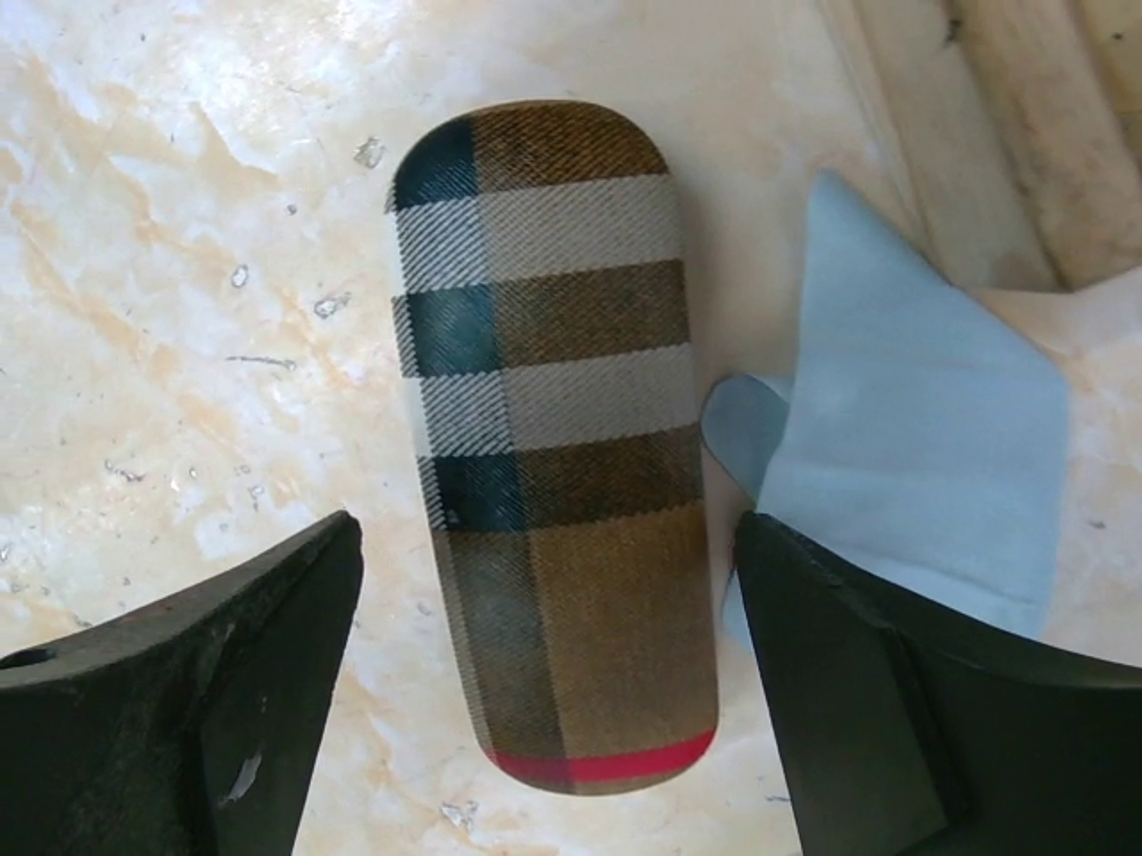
1. From the camera, how far is the plaid case?
From where the picture was taken, the plaid case is about 13.3 cm away.
2. What's the physical length of the plaid case?
A ruler laid along the plaid case would read about 15.2 cm.
3. How wide does the hand have to open to take the plaid case?
The width across the plaid case works out to 5.7 cm.
4. Estimate how far from the lens the light-blue cloth is.
The light-blue cloth has a depth from the camera of 15.7 cm.
